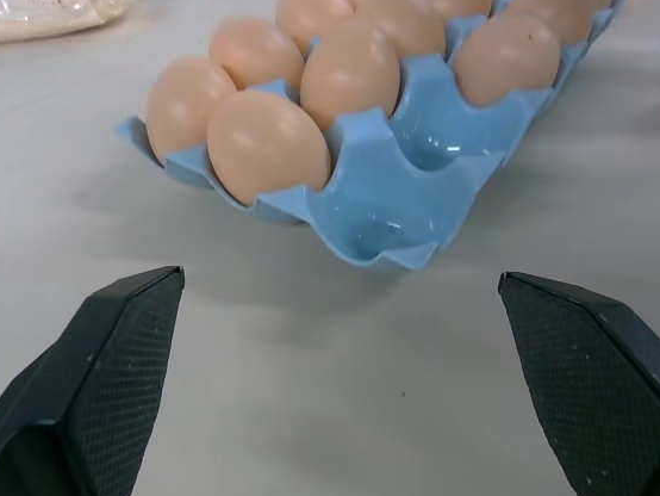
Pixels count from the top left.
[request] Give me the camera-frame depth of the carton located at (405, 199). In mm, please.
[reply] 166
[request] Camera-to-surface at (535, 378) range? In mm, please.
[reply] 90
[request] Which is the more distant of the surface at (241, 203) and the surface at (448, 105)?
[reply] surface at (448, 105)
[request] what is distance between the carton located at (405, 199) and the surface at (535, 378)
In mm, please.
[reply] 88
